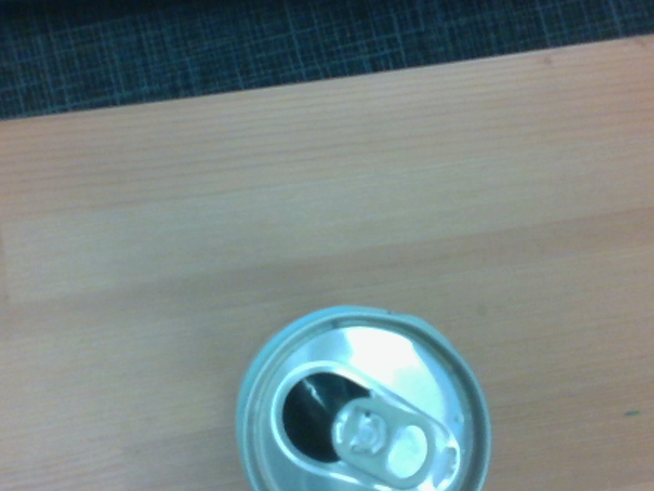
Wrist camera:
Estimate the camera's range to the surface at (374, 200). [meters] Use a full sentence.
The surface at (374, 200) sits 0.35 m from the camera.

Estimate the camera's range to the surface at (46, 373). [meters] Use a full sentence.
The surface at (46, 373) sits 0.33 m from the camera.

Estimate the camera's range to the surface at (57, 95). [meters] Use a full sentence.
The surface at (57, 95) sits 0.82 m from the camera.

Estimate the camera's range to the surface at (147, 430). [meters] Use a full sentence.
The surface at (147, 430) sits 0.33 m from the camera.

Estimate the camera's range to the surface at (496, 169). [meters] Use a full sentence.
The surface at (496, 169) sits 0.36 m from the camera.

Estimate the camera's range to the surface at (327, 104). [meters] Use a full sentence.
The surface at (327, 104) sits 0.35 m from the camera.

